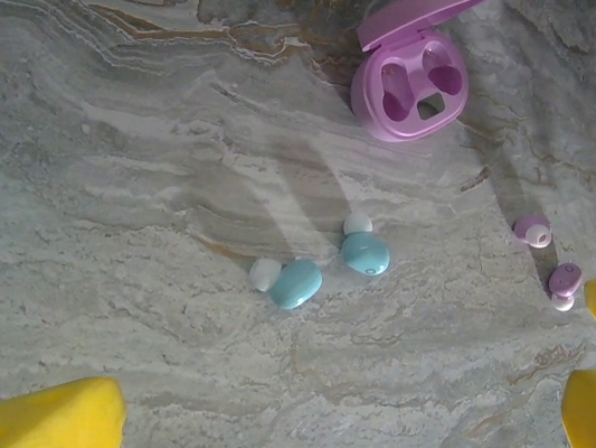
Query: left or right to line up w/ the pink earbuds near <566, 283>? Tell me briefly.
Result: right
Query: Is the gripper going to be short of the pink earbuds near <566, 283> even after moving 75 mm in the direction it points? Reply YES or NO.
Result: YES.
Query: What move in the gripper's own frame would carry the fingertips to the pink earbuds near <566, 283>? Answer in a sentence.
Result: It's 131 mm to the right, 63 mm down and 147 mm forward.
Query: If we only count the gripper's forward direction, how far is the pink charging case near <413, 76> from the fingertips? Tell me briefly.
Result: Around 127 mm to go.
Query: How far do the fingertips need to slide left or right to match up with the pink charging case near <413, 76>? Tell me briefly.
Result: About 31 mm to the right.
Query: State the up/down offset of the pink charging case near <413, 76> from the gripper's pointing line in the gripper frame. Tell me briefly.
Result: 52 mm up in the tool frame.
